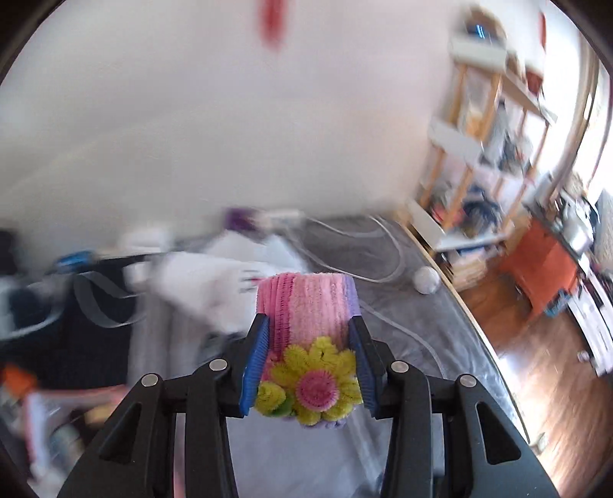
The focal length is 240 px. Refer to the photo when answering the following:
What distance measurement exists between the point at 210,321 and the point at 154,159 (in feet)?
1.351

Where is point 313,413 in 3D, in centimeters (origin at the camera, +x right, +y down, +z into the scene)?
(0.3, 7.4, 9.6)

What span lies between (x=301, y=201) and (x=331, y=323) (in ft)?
1.966

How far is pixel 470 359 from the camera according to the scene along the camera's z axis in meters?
0.411

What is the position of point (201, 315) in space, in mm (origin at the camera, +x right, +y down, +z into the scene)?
(-228, 122, 468)

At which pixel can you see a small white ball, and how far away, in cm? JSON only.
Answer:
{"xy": [427, 280], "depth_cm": 52.5}

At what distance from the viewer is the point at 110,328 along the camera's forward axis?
0.399 metres

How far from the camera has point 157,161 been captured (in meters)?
0.462

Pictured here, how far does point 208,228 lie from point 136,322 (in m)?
0.339

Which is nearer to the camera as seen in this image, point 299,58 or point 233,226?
point 299,58

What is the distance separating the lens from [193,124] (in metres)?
0.433

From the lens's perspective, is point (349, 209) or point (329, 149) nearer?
point (329, 149)

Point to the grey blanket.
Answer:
(345, 268)

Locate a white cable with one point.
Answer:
[371,279]

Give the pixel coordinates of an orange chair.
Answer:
(536, 264)

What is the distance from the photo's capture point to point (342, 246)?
0.636m

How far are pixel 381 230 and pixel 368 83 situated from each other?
0.424m

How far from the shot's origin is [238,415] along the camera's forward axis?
6.1 cm

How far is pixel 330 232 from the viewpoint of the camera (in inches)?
26.46

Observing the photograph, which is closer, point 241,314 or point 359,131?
point 241,314

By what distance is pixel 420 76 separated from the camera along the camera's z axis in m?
0.449
